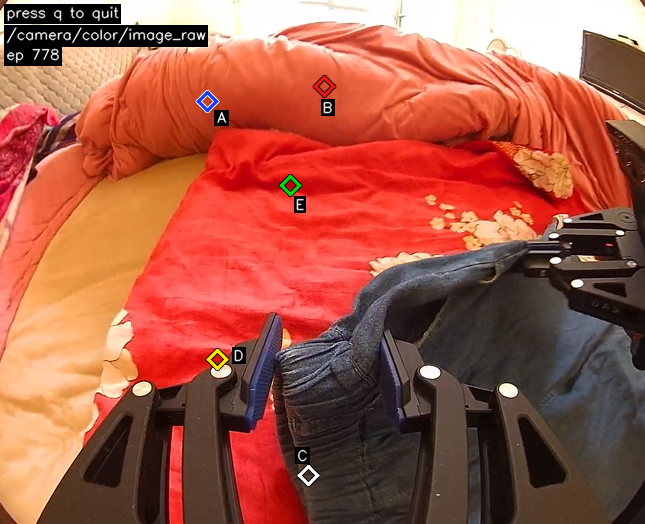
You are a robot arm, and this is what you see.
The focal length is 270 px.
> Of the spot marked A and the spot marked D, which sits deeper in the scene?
The spot marked A is more distant.
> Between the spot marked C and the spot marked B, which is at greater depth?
The spot marked B, by depth.
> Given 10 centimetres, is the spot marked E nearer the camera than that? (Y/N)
N
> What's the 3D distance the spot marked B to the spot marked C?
Just about 48.4 centimetres.
